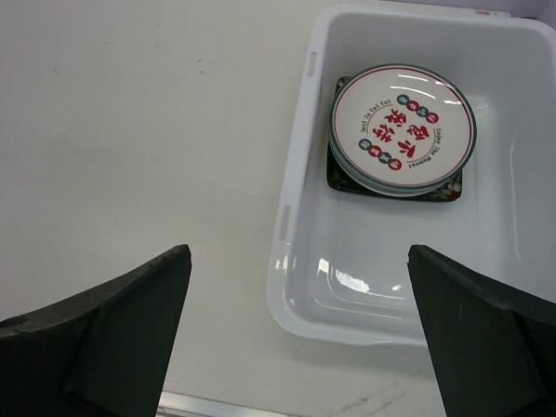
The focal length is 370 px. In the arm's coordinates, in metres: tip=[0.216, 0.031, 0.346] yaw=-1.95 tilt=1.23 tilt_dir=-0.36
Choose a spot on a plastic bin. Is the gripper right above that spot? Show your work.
Plastic bin: at (517, 226)
Spot straight below the gripper: (311, 316)
Gap right in the image ~ 0.275 m
Gap up in the image ~ 0.106 m
Image right, in the arm's axes = (cos(yaw), sin(yaw)) = (cos(-1.95), sin(-1.95)) = (-0.370, -0.929)
Image up, in the arm's axes = (-sin(yaw), cos(yaw)) = (0.929, -0.370)
Move = gap right * image right + gap up * image up = 0.275 * (-0.370, -0.929) + 0.106 * (0.929, -0.370) = (-0.003, -0.295) m
Target = tip + move = (0.216, 0.031) + (-0.003, -0.295) = (0.213, -0.264) m
Length of the move = sqrt((-0.003)**2 + (-0.295)**2) = 0.295 m
Lined up (within 0.02 m)? 0.295 >= 0.02, so no
